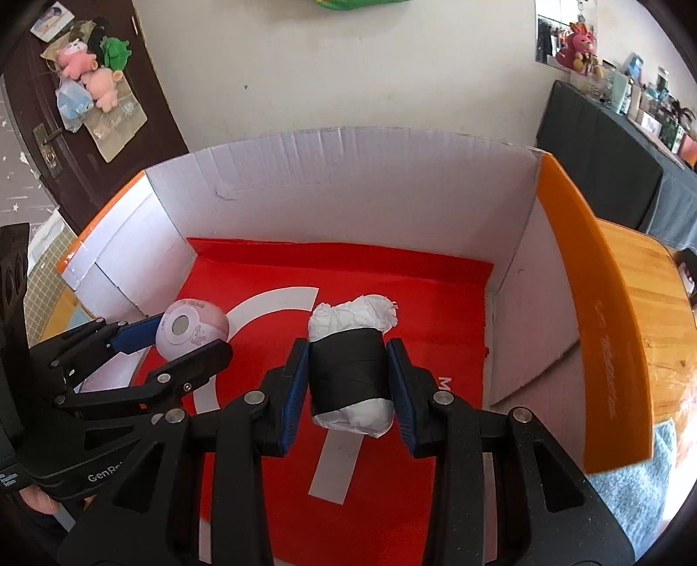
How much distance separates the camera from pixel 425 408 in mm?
71

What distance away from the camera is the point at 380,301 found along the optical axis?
4.93 inches

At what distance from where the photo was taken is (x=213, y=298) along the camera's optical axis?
0.208 meters

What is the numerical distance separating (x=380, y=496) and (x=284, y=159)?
19.6 cm

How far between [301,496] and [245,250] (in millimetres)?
185

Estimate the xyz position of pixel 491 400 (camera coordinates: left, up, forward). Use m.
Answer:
(-0.083, -0.071, 0.127)

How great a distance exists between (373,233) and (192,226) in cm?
15.9

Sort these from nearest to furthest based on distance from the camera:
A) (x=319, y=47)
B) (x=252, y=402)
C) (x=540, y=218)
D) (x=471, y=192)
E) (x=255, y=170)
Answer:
(x=252, y=402) → (x=540, y=218) → (x=471, y=192) → (x=255, y=170) → (x=319, y=47)

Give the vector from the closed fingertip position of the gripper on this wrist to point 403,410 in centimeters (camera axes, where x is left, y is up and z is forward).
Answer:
(-1.7, -0.7, -5.0)

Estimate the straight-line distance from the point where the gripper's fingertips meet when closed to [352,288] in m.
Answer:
0.069

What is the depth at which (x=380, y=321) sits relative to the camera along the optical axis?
119 mm

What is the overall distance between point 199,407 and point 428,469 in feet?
0.495

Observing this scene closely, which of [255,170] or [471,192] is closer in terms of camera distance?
[471,192]

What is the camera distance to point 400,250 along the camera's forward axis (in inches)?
6.79

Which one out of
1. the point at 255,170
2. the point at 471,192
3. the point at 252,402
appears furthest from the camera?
the point at 255,170

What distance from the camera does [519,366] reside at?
0.354 ft

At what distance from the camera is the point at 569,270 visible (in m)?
0.073

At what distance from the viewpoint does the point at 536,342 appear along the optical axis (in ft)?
0.315

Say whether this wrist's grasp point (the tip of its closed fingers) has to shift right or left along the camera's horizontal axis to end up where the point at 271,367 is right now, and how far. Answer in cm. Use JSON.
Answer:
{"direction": "left", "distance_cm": 5.1}

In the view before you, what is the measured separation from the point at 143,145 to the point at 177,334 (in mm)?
1432

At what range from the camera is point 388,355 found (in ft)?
0.342

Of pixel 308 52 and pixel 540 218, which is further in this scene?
pixel 308 52

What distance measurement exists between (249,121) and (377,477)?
55.31 inches

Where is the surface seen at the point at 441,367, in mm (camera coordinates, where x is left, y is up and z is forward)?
(-56, -54, 148)

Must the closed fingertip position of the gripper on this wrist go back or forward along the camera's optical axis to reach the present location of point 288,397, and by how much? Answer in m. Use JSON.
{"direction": "back", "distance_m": 0.052}

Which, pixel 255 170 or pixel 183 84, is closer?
pixel 255 170

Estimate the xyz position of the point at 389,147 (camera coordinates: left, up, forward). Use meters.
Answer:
(-0.021, 0.066, 0.123)
